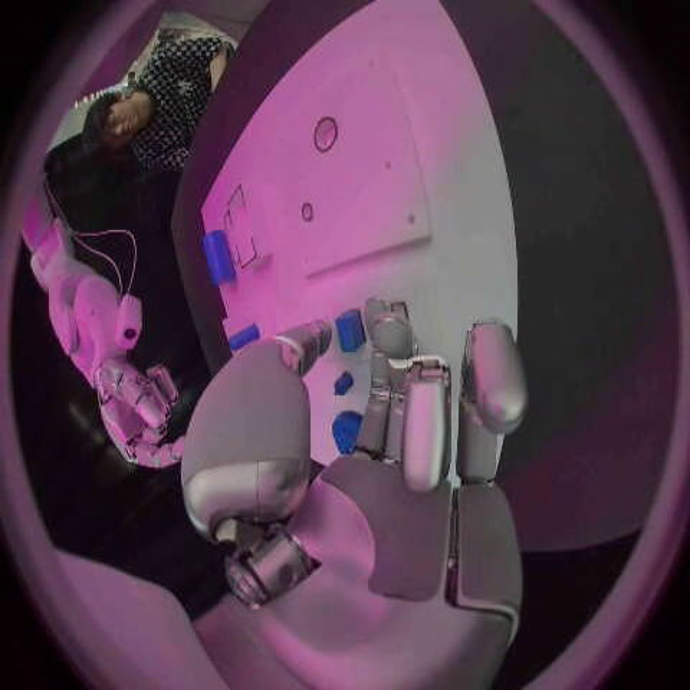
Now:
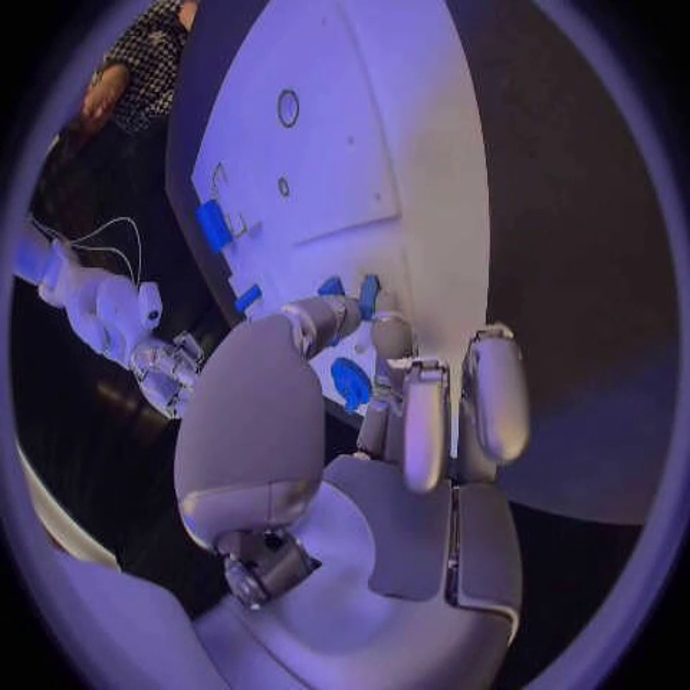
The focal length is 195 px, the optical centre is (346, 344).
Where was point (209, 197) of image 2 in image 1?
[217, 227]
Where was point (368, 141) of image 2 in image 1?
[404, 168]
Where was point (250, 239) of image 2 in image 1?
[256, 274]
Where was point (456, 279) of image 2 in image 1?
[483, 302]
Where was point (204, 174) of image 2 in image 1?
[218, 203]
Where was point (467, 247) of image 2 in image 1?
[493, 268]
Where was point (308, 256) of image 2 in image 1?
[322, 289]
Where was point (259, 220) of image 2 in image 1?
[270, 252]
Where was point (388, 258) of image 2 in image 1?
[416, 285]
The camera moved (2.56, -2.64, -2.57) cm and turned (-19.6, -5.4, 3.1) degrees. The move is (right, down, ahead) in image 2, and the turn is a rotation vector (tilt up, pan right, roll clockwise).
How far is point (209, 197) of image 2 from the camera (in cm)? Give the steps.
Match in image 1: (217, 227)
Lens distortion: too large to triangulate
Depth ≈ 21.5 cm
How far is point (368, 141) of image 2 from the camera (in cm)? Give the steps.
Match in image 1: (404, 168)
Lens distortion: too large to triangulate
Depth ≈ 8.6 cm
